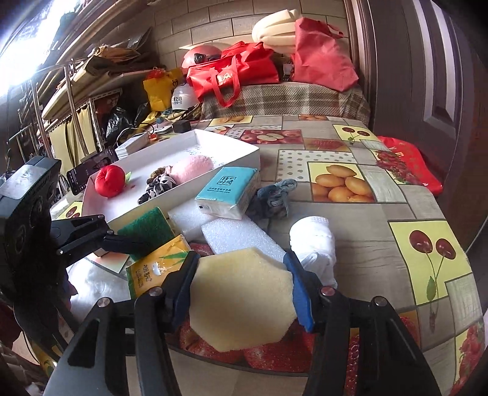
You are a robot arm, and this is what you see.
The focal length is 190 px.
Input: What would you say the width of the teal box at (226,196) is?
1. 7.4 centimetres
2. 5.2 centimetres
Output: 2
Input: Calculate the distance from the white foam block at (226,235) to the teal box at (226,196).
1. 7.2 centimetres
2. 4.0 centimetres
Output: 2
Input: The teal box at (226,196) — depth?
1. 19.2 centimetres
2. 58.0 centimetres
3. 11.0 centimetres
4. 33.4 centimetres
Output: 1
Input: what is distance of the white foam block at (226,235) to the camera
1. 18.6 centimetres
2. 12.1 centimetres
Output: 1
